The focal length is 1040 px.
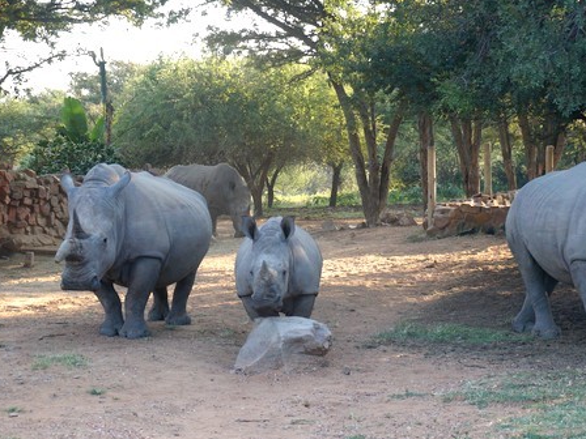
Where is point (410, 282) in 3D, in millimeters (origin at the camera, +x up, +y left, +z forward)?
(-942, -1737, 15437)

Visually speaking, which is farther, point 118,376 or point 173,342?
point 173,342

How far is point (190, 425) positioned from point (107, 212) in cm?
354

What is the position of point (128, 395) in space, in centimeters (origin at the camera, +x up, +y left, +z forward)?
(-129, 120, 774)

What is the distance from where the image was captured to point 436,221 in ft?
70.3

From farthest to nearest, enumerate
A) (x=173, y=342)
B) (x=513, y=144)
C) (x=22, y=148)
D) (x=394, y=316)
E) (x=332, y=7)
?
1. (x=22, y=148)
2. (x=513, y=144)
3. (x=332, y=7)
4. (x=394, y=316)
5. (x=173, y=342)

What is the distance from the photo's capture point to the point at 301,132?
3682cm

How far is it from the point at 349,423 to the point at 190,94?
99.6ft

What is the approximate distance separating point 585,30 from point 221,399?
17.6ft

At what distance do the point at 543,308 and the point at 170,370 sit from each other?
3.93 meters

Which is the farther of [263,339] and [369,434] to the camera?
[263,339]

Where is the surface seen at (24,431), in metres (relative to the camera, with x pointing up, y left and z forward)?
(-1.31, 1.65, 6.52)

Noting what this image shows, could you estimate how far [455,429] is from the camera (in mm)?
6241

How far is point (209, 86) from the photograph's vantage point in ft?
121

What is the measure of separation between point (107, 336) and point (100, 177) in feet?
5.11

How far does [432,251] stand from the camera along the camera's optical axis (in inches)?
766

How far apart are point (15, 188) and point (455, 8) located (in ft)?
36.9

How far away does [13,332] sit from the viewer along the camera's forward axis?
1059 cm

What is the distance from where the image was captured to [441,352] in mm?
9542

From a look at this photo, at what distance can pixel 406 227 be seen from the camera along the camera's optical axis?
2485cm

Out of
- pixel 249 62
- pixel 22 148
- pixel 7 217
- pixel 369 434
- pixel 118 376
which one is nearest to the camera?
pixel 369 434

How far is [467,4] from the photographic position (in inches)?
490

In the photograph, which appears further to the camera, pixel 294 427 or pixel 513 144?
pixel 513 144
